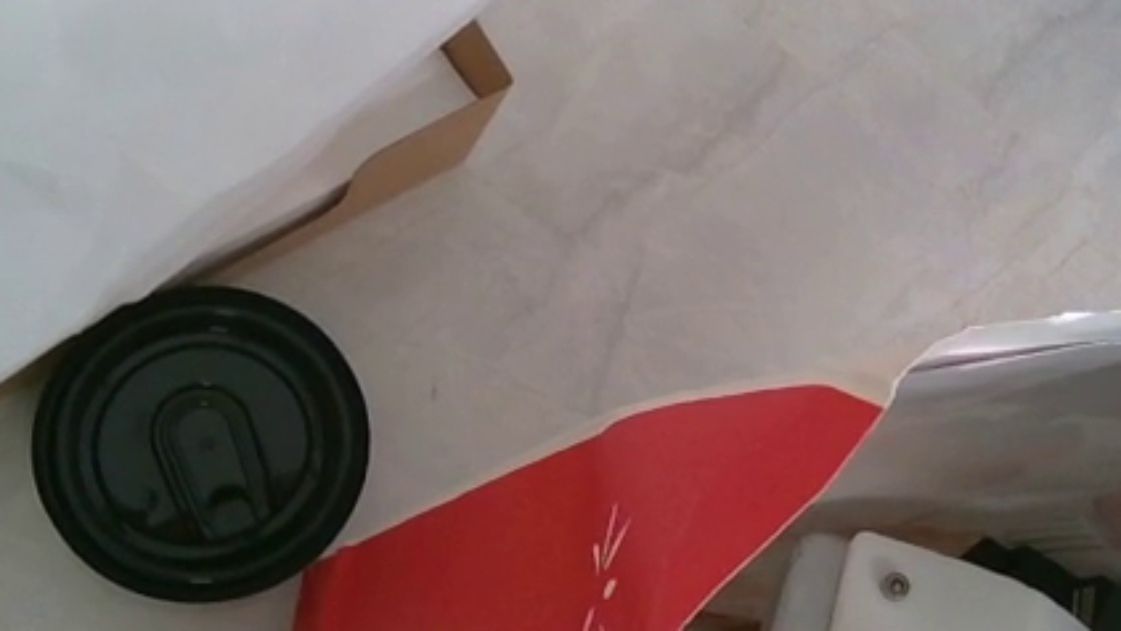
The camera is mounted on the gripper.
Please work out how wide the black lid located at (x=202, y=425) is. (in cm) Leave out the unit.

9.1

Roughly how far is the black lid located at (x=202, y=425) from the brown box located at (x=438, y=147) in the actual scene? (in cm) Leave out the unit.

12.1

